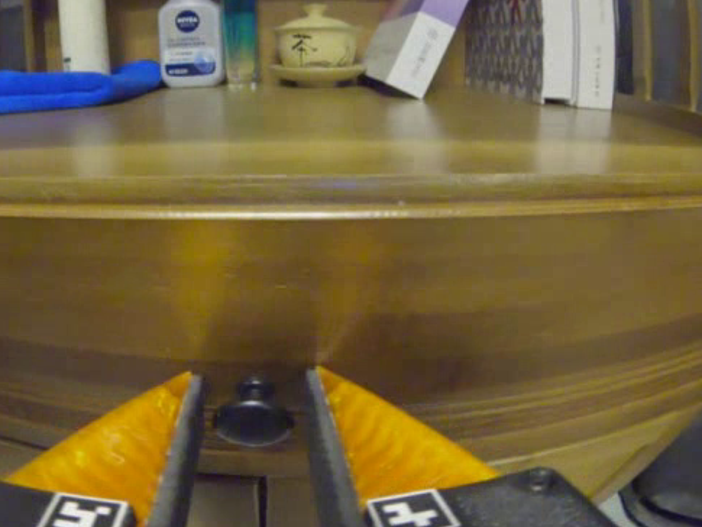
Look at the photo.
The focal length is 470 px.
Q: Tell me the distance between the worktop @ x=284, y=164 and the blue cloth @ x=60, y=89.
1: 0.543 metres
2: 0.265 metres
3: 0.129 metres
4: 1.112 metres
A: 2
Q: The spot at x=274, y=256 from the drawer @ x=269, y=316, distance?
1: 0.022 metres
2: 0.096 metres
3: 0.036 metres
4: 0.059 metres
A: 1
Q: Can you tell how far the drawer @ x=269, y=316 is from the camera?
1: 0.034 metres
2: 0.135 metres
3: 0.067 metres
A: 2
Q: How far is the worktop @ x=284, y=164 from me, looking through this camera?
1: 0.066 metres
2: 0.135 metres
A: 2
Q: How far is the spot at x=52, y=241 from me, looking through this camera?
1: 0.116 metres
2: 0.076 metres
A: 1
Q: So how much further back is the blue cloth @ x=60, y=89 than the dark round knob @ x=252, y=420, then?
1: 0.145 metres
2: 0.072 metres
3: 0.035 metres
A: 1
